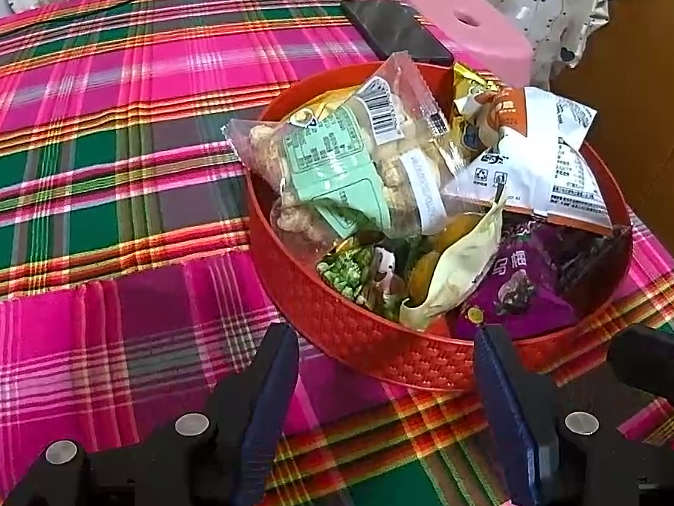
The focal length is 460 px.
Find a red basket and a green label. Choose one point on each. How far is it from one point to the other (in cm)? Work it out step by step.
Red basket: at (361, 339), depth ≈ 17.9 cm
Green label: at (329, 158), depth ≈ 17.4 cm
Difference in the image plane ≈ 7.2 cm
Depth difference = 17.9 − 17.4 = 0.5 cm
Straight-line distance = √(difference in the image plane² + depth difference²) = √(7.2² + 0.5²) = 7.2 cm
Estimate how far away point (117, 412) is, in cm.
16.8
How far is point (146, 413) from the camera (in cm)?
17.2
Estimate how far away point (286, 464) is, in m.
0.171
